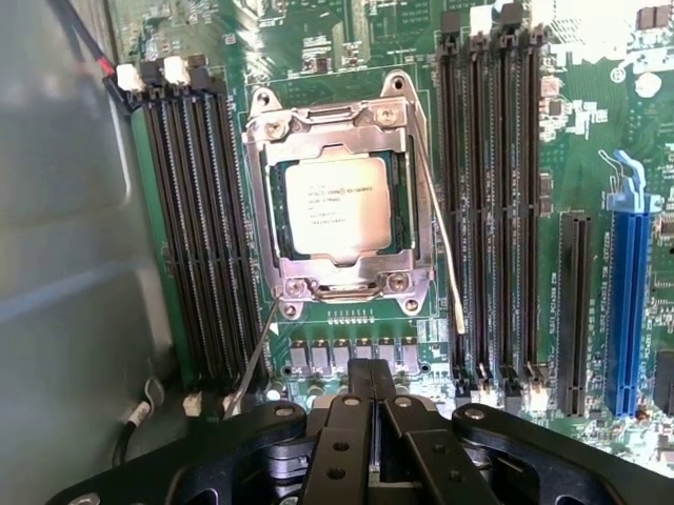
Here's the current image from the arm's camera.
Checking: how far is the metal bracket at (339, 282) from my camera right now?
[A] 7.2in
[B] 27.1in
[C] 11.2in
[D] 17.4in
[A] 7.2in
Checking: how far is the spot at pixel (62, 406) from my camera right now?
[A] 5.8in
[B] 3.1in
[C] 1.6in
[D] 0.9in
[A] 5.8in
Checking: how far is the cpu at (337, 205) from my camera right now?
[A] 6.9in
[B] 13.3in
[A] 6.9in
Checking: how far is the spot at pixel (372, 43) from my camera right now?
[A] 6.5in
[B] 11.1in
[A] 6.5in
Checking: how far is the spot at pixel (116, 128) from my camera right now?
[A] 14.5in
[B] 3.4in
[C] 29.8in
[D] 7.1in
[D] 7.1in
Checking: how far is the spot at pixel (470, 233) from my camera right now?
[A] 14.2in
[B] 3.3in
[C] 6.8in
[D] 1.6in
[C] 6.8in
